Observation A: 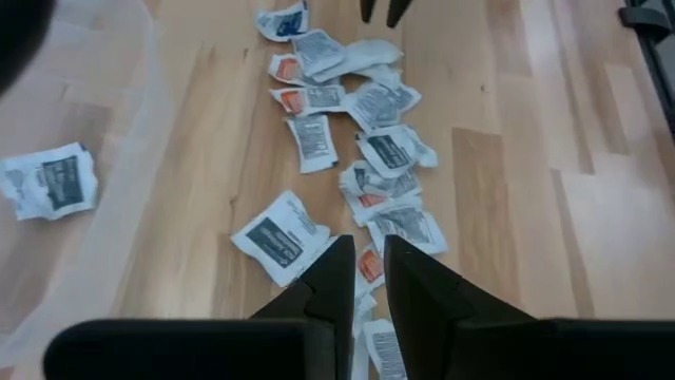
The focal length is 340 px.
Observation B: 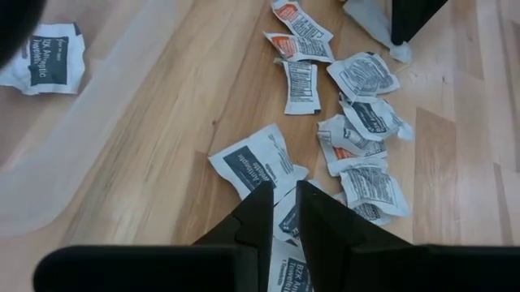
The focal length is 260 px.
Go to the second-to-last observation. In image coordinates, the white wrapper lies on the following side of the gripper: left.
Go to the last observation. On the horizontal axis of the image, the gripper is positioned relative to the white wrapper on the right.
